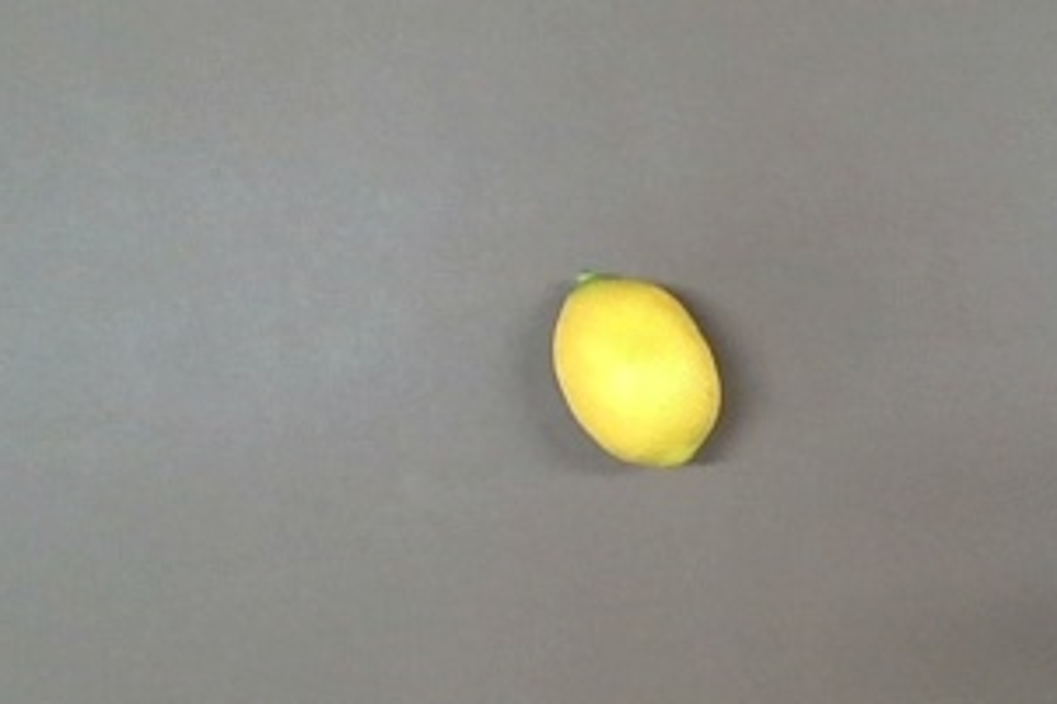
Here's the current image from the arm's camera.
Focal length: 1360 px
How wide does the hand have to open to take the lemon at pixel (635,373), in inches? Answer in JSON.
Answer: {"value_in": 2.7}
